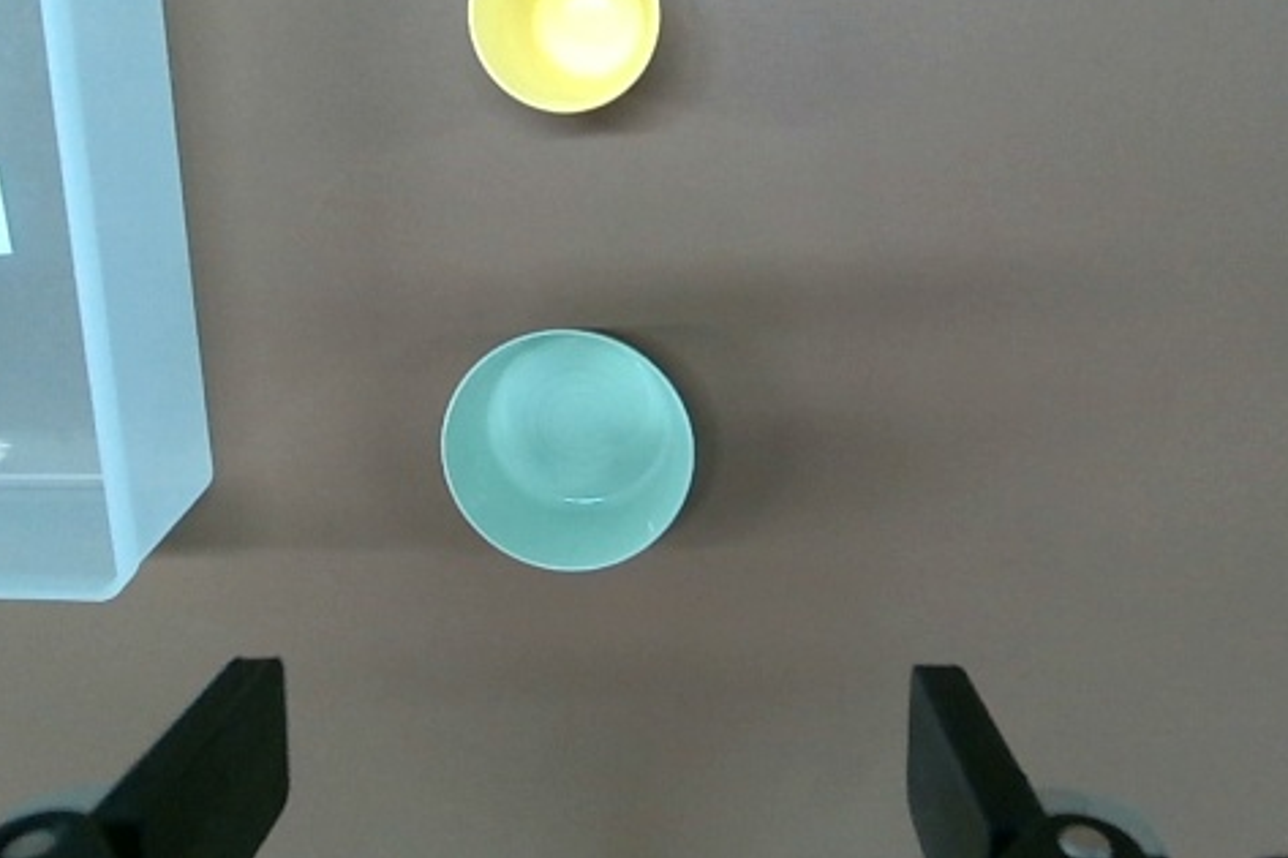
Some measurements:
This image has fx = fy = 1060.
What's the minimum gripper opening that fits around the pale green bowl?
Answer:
123 mm
